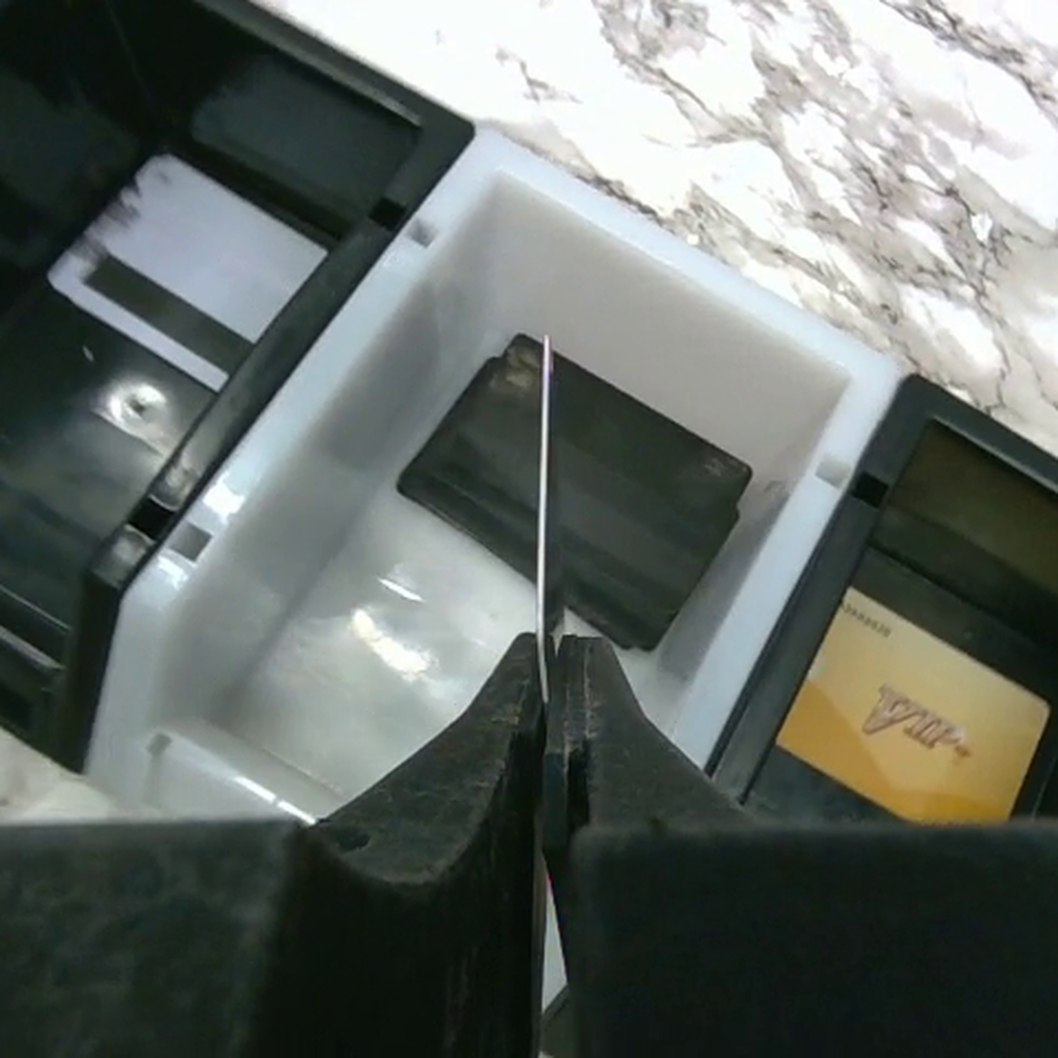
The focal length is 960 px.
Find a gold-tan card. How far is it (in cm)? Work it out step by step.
Pixel: (911, 721)
Opposite edges: (875, 802), (957, 651)
Size in the image = sqrt((957 - 875)^2 + (802 - 651)^2) = 172 px
Actual size ≈ 5.3 cm
Distance from the camera = focal length * actual size / size in the image = 960 * 5.3 / 172 = 29.6 cm
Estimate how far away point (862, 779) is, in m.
0.278
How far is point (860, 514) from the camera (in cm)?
21.9
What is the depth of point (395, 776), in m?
0.088
